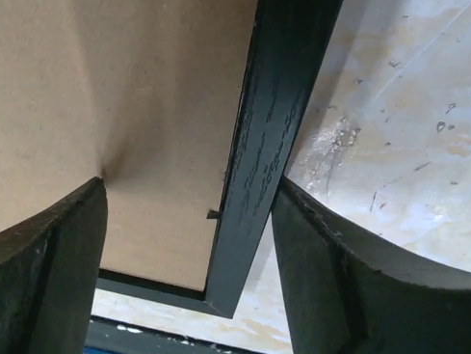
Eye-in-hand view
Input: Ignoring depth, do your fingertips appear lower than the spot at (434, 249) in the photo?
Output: No
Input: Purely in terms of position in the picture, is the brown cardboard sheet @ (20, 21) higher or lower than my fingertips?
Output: Higher
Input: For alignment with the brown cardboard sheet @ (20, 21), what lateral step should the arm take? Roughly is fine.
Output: 5 centimetres left
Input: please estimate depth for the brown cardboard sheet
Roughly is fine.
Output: About 11 centimetres
